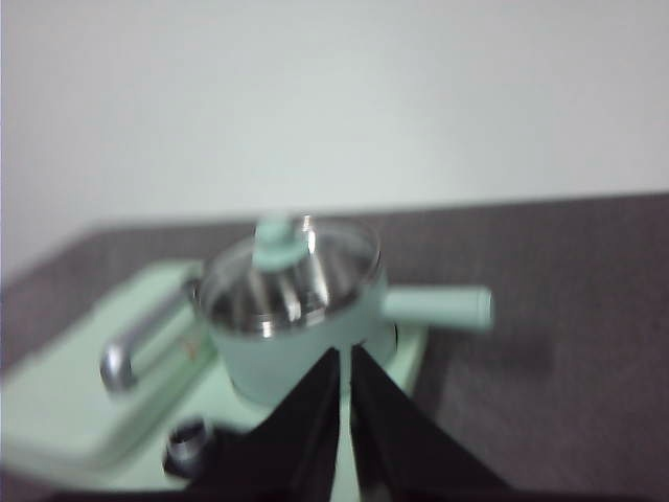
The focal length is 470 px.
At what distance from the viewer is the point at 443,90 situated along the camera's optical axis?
67.4cm

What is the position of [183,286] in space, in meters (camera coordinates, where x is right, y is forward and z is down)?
(-0.148, 0.438, 0.034)

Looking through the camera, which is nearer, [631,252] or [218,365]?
[218,365]

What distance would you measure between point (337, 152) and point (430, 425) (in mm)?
726

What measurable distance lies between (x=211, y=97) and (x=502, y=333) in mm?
613

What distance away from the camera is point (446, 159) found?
72.6cm

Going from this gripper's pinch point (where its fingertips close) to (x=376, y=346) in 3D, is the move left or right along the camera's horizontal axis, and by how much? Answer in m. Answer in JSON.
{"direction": "right", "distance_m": 0.026}

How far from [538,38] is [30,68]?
909 millimetres

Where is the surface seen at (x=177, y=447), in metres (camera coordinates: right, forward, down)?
(-0.117, 0.334, 0.139)

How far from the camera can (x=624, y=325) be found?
1.466 ft

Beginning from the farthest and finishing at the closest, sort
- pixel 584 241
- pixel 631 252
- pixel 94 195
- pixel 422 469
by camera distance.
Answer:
pixel 94 195 → pixel 584 241 → pixel 631 252 → pixel 422 469

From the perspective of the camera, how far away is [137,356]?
40.0 cm

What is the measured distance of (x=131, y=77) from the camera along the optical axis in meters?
0.84

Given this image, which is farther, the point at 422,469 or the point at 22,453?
the point at 22,453

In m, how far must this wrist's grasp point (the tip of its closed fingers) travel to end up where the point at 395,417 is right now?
0.04

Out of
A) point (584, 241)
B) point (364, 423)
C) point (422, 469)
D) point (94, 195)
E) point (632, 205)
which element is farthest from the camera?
point (94, 195)

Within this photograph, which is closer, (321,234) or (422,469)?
(422,469)

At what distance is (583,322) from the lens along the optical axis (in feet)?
1.52

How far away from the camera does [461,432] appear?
38.5cm

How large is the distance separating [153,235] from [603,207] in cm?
77.7

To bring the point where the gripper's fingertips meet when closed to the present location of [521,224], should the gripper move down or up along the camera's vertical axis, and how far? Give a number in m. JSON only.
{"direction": "up", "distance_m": 0.064}

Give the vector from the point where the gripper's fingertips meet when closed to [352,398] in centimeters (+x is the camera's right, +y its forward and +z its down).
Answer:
(0.1, -1.5, 0.5)

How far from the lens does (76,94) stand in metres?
0.91

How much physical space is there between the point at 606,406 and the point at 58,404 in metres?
0.44

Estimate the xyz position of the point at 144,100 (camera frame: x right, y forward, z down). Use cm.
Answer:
(-35.9, 85.8, -26.9)

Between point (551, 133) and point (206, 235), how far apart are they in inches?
23.38

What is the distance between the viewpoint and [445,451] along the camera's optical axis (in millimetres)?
75
